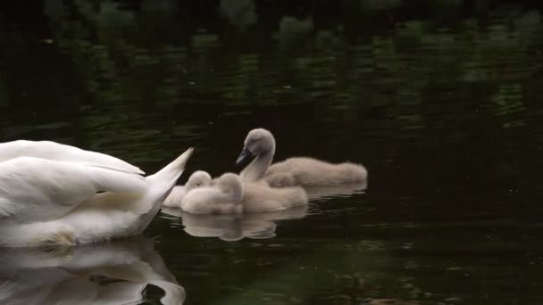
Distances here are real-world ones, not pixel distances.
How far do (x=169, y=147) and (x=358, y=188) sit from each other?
3220mm

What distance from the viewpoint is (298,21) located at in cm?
4234

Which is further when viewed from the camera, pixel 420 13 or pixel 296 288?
pixel 420 13

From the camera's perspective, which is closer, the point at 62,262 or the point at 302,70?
the point at 62,262

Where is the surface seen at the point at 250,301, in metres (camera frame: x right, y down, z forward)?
(-0.10, 0.74, 12.34)

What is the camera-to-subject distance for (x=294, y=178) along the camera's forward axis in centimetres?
1864

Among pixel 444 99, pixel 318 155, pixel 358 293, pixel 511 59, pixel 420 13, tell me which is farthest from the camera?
pixel 420 13

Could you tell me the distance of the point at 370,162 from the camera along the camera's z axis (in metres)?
19.2

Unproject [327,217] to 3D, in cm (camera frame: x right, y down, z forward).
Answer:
(36, 42, 1636)

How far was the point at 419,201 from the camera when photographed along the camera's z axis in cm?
1653

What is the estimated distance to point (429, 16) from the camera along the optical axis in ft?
138

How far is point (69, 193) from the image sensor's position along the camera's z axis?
15.5 m

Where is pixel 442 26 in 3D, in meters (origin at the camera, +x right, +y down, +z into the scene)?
(2.63, -1.94, 38.59)

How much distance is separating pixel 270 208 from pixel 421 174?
1456mm

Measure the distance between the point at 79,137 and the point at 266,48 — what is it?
13.5 meters

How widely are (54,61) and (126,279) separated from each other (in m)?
22.2

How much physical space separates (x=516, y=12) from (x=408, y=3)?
495 centimetres

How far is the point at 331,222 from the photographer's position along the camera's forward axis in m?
16.0

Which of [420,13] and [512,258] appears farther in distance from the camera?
[420,13]

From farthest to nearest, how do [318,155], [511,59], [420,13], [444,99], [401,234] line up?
[420,13] → [511,59] → [444,99] → [318,155] → [401,234]

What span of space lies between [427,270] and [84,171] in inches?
118

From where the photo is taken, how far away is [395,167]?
734 inches

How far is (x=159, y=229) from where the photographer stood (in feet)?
54.5
